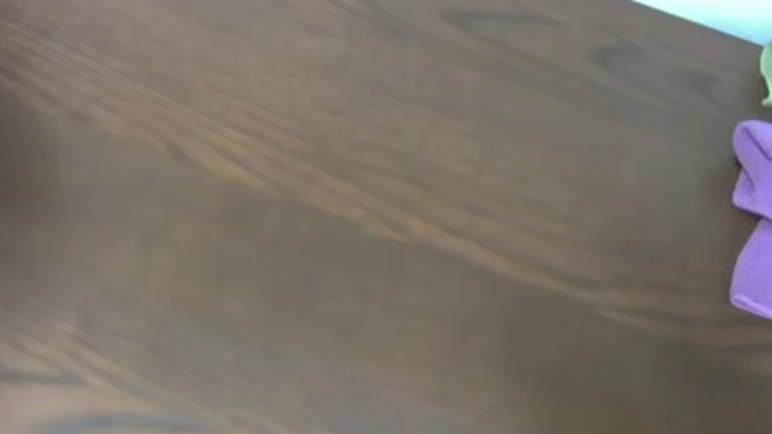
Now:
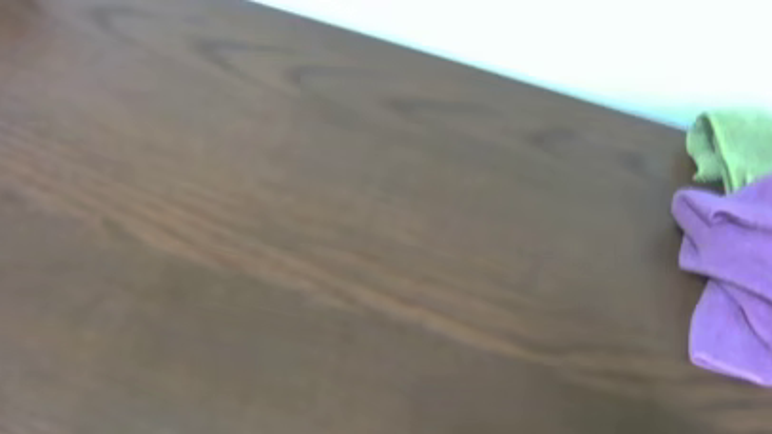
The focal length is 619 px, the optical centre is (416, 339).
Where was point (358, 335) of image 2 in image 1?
[406, 266]
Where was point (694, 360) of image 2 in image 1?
[734, 302]
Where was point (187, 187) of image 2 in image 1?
[244, 108]
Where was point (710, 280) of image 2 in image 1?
[762, 219]
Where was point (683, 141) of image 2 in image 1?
[757, 59]
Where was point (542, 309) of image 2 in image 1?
[587, 243]
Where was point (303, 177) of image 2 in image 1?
[357, 99]
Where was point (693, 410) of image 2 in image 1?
[726, 351]
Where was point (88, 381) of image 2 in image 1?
[161, 303]
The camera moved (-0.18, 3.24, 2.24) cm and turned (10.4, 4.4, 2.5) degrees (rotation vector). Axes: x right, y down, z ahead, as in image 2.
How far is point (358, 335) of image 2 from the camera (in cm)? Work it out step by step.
In image 1: (406, 266)
Lens distortion: small
Corrected for the turn = (406, 266) rotated by (-10.4, -4.4, -2.5) degrees = (358, 380)
Parallax in y = 380 - 335 = 45 px
Pixels from centre = 380 - 339 = 41 px
Depth = (focal length × move down - pixels from centre × move ahead) / parallax = (619 × 3.24 - 41 × 2.24) / 45 = (2005.56 - 91.84) / 45 = 1913.72 / 45 = 42.5 cm
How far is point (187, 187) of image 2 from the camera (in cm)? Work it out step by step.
In image 1: (244, 108)
Lens distortion: small
Corrected for the turn = (244, 108) rotated by (-10.4, -4.4, -2.5) degrees = (194, 234)
Parallax in y = 234 - 187 = 47 px
Pixels from centre = 234 - 339 = -105 px
Depth = (focal length × move down - pixels from centre × move ahead) / parallax = (619 × 3.24 - (-105) × 2.24) / 47 = (2005.56 - (-235.2)) / 47 = 2240.76 / 47 = 47.7 cm
